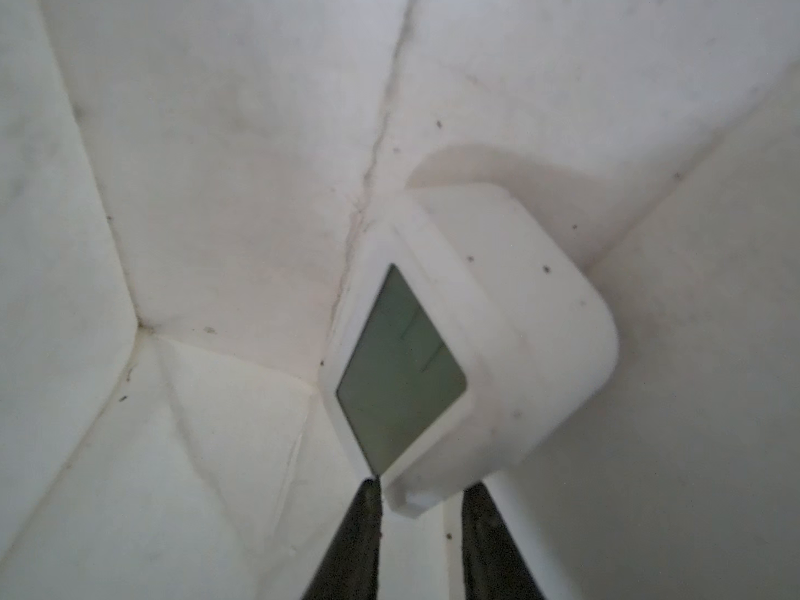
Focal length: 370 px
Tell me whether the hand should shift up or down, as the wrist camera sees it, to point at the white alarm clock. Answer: Up
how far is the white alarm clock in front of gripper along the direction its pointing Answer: Approx. 0.6 centimeters
